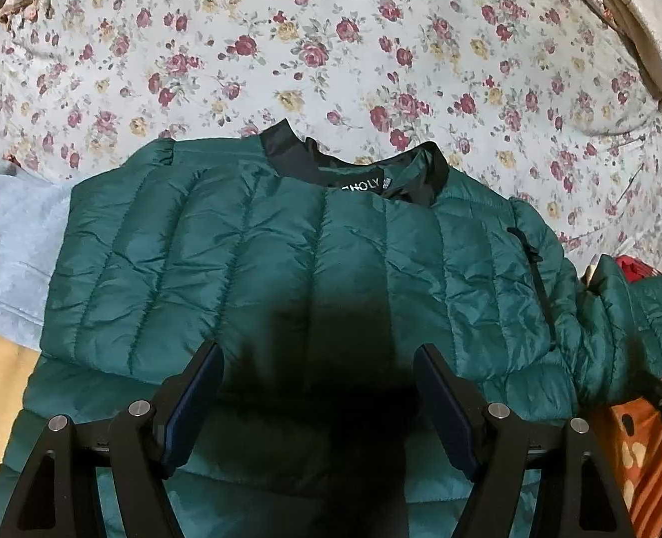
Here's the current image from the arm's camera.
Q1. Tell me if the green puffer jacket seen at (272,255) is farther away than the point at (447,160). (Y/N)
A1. N

